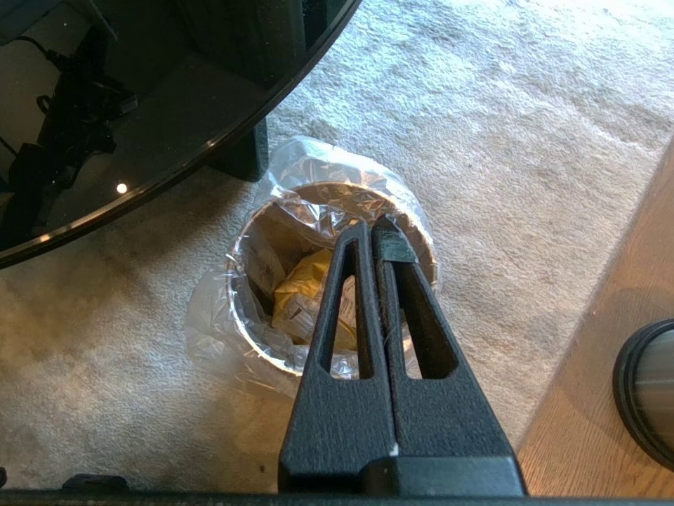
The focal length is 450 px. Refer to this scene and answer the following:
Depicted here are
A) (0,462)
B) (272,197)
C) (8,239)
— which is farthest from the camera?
(0,462)

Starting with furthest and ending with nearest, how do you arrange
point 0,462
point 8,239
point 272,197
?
point 0,462 → point 272,197 → point 8,239

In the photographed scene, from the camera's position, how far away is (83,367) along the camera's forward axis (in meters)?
0.678

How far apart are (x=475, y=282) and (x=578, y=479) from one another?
0.312m

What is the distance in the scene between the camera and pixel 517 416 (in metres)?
0.643

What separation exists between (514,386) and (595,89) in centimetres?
56.0

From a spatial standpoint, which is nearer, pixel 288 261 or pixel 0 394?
pixel 288 261

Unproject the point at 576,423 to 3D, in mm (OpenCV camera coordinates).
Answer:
(349, 248, 643)

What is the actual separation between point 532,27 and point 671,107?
11.39 inches

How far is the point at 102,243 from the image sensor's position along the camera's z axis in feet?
2.438

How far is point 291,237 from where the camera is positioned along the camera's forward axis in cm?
43.7

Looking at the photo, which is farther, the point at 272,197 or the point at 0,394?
the point at 0,394

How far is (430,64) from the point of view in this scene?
32.91 inches

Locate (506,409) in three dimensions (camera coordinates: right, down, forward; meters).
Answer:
(0.248, 0.228, 0.648)

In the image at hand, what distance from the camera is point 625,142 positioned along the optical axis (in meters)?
0.772

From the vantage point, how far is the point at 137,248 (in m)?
0.742

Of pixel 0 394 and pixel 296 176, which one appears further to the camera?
pixel 0 394

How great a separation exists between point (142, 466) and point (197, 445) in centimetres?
8.3

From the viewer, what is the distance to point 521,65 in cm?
83.2

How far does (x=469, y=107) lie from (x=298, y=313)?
55.3 centimetres

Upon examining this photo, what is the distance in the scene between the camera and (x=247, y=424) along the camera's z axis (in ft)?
2.172

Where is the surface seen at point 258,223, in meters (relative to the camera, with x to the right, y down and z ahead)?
(-0.076, -0.029, 0.431)

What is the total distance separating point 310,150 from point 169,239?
399 mm
